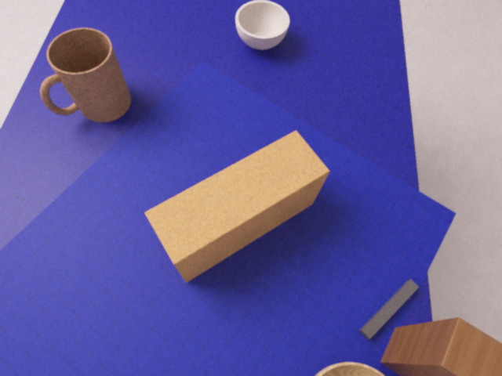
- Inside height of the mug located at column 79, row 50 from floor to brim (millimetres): 94
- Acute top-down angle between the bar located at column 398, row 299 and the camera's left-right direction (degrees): 40
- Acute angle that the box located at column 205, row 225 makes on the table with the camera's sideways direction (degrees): 33
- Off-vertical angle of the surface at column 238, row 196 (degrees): 90
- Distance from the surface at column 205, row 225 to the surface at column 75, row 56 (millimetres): 316
